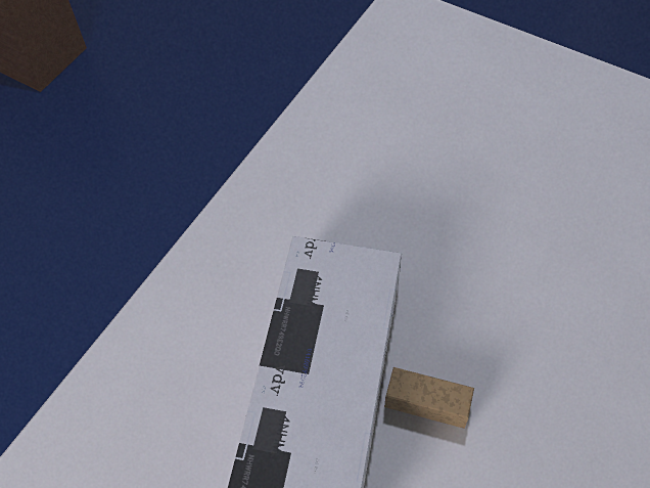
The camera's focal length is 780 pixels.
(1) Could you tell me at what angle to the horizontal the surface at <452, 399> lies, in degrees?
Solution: about 0 deg
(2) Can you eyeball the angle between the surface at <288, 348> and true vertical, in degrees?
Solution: about 90 deg
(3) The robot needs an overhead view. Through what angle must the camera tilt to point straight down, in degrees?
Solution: about 32 deg
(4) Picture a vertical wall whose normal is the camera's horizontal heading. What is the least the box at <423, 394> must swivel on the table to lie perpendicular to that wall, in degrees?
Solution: about 72 deg
